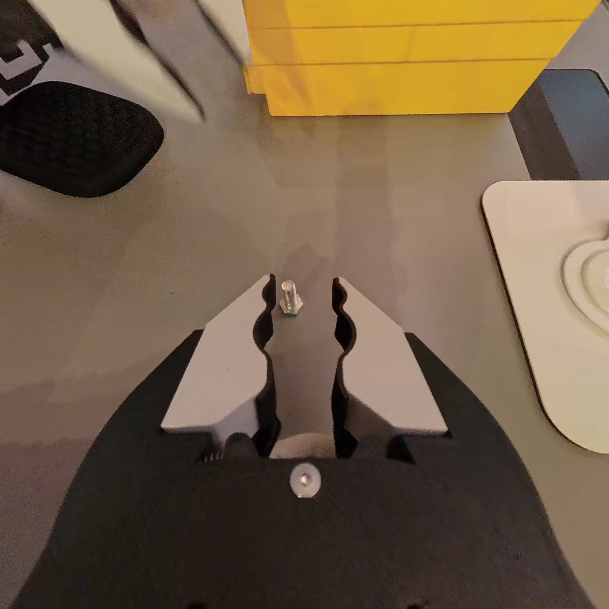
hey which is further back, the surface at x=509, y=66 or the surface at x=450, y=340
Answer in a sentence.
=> Depth comparison of the surface at x=509, y=66 and the surface at x=450, y=340: the farther is the surface at x=509, y=66.
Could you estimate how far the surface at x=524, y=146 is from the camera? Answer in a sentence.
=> From the viewpoint of this photo, the surface at x=524, y=146 is 26.4 cm away.
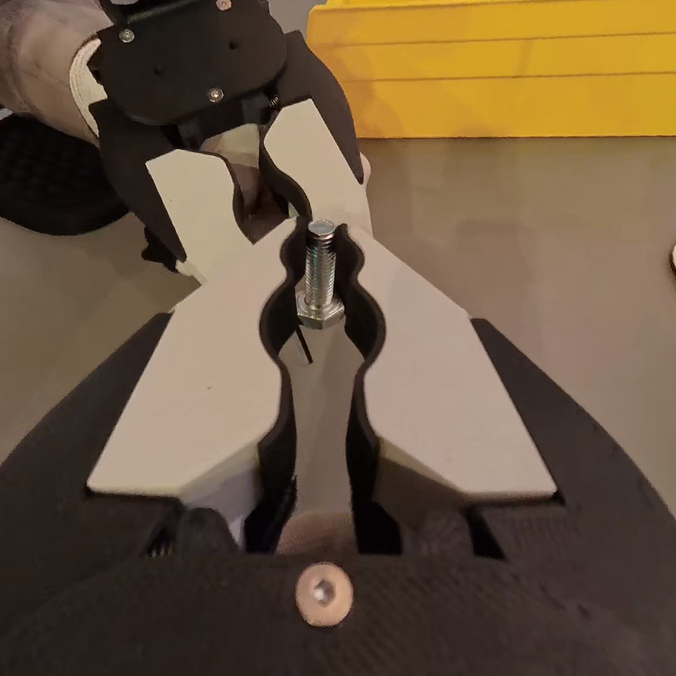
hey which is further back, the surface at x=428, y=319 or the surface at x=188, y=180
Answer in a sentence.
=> Depth comparison of the surface at x=428, y=319 and the surface at x=188, y=180: the farther is the surface at x=188, y=180.
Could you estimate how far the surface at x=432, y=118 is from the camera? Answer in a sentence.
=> From the viewpoint of this photo, the surface at x=432, y=118 is 32.8 cm away.
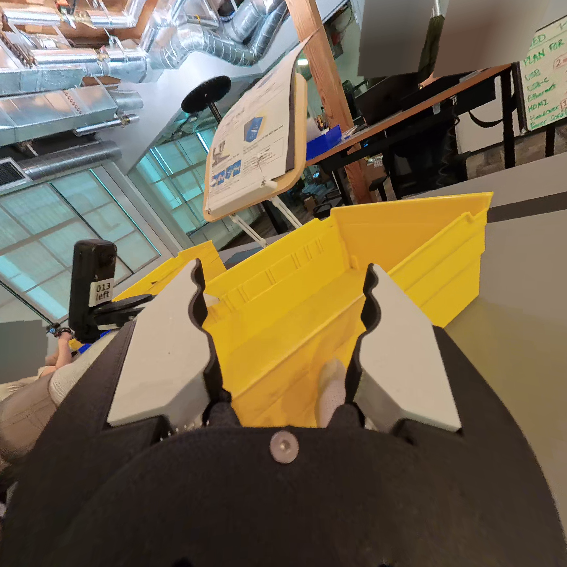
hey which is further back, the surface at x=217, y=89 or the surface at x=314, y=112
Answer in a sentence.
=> Depth comparison of the surface at x=217, y=89 and the surface at x=314, y=112: the farther is the surface at x=314, y=112.
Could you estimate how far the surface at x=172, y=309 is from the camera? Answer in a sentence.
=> From the viewpoint of this photo, the surface at x=172, y=309 is 9.1 cm away.
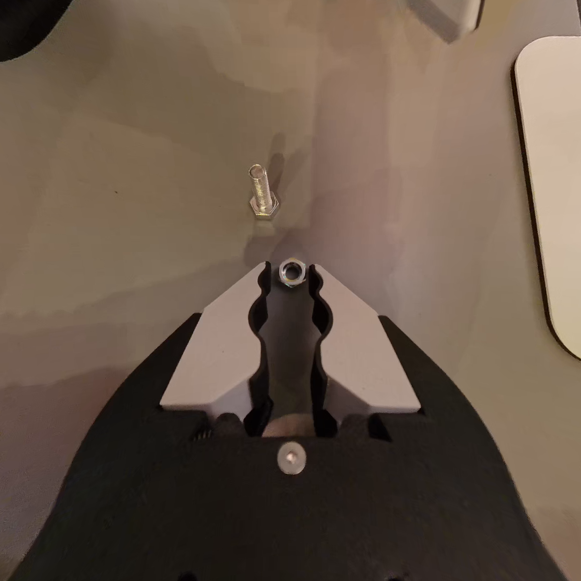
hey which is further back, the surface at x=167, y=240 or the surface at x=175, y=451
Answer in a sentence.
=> Depth comparison of the surface at x=167, y=240 and the surface at x=175, y=451: the farther is the surface at x=167, y=240.
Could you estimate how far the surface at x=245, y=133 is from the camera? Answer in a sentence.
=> From the viewpoint of this photo, the surface at x=245, y=133 is 17.0 cm away.
